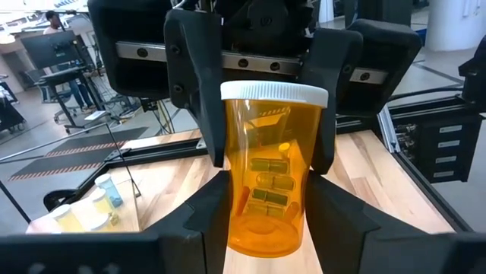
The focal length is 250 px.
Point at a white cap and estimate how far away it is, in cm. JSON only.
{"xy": [269, 90], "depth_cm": 8.7}
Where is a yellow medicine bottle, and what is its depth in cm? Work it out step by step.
Location: (274, 109)
Edges: (274, 81), (274, 256)
Apparent span = 256 − 81 = 175 px
Physical span ≈ 6.7 cm
Depth = focal length × physical span ÷ apparent span = 250 × 6.7 ÷ 175 = 9.6 cm
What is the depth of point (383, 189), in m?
0.411
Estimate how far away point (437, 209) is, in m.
0.355
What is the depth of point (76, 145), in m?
3.355
